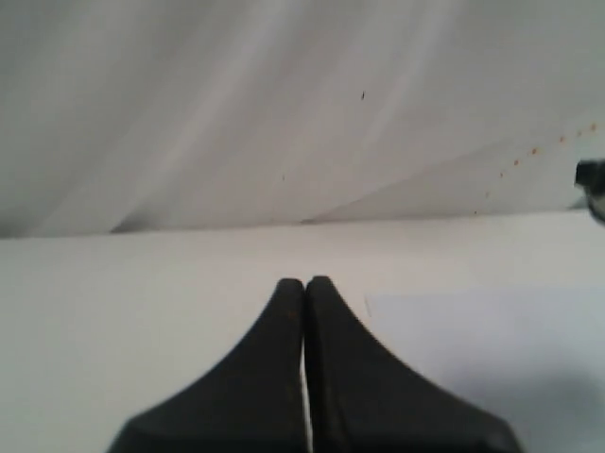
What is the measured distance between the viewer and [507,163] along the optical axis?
0.726m

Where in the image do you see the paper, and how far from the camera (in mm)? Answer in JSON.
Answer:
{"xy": [482, 350], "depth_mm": 460}

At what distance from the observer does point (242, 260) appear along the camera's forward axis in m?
0.640

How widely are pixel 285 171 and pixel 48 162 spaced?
0.347m

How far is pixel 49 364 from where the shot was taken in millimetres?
463

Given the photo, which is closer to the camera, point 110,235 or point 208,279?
point 208,279

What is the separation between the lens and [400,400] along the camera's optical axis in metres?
0.063

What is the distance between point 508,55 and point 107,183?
60.6 cm

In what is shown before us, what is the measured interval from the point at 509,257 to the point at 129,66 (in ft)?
1.873

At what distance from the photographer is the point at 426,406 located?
2.43 inches

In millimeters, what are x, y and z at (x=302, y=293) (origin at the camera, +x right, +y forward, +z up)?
(1, 106, -20)

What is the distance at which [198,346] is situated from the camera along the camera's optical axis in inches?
18.78

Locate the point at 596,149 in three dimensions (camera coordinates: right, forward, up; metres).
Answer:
(0.457, 0.725, 0.087)

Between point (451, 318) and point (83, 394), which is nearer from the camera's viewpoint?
point (83, 394)

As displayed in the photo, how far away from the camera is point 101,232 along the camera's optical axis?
0.749 m

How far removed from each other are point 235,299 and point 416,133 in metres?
0.360

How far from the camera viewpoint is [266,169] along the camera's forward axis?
71.0 centimetres

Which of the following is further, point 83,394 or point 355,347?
point 83,394
